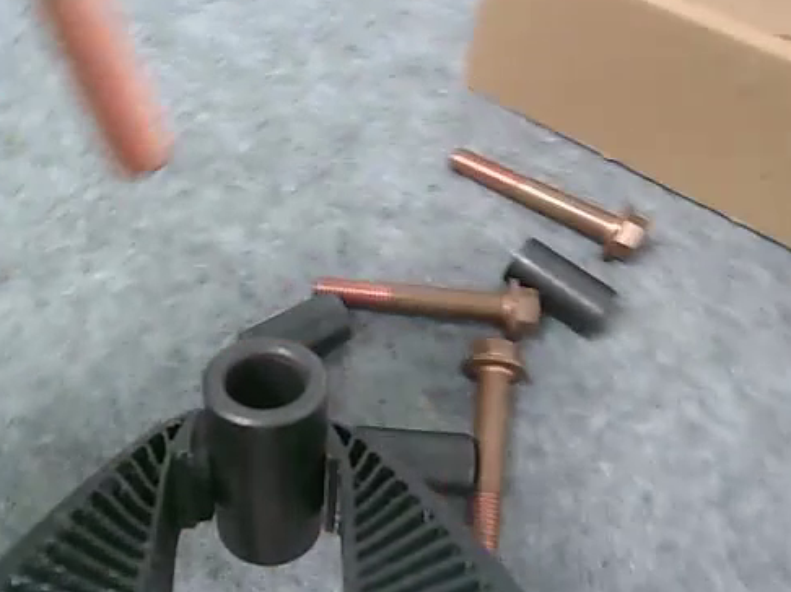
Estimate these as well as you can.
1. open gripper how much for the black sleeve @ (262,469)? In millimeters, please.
Around 22mm across.
